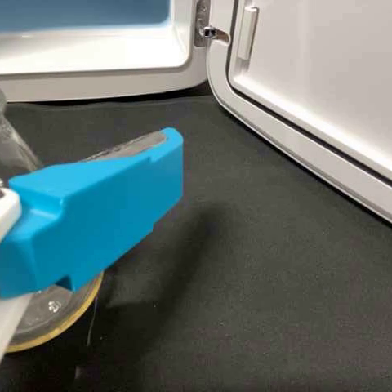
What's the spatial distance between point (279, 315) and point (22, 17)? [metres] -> They're about 0.354 m apart.
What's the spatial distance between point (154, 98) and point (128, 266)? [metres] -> They're about 0.179 m apart.
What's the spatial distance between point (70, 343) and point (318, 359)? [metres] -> They're about 0.115 m apart.
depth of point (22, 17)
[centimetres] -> Point (22, 17) sits about 34.3 cm away.
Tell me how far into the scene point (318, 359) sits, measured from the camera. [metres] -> It's about 0.168 m away.
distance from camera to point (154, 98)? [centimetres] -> Roughly 32.1 cm.
